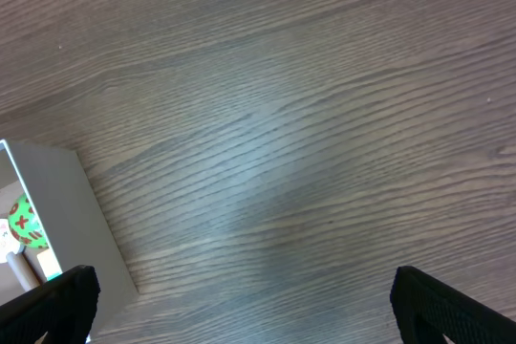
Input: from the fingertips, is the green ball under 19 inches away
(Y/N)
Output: Y.
